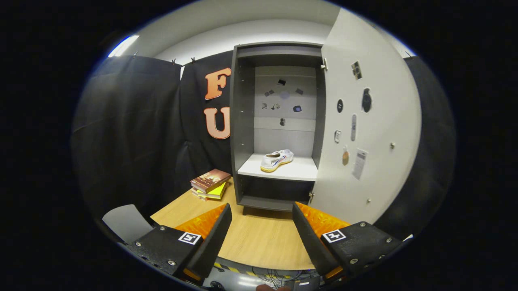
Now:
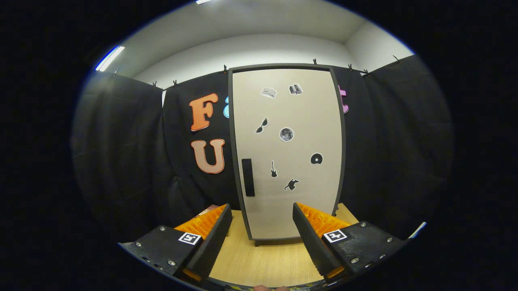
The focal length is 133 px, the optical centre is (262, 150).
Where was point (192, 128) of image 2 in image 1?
[206, 97]
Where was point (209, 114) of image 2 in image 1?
[222, 85]
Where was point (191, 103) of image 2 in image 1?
[207, 76]
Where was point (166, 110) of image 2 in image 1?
[183, 82]
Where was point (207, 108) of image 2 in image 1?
[221, 80]
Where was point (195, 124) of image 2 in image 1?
[209, 94]
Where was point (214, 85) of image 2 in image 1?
[229, 58]
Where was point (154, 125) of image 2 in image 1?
[168, 96]
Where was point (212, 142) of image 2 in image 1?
[222, 109]
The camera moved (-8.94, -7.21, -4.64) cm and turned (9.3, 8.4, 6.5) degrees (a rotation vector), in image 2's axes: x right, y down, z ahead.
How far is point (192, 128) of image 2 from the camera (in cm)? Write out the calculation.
Same point in image 1: (206, 97)
Lens distortion: too large to triangulate
Depth ~ 105.3 cm
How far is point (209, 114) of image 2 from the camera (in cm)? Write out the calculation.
Same point in image 1: (222, 85)
Lens distortion: too large to triangulate
Depth ~ 102.7 cm
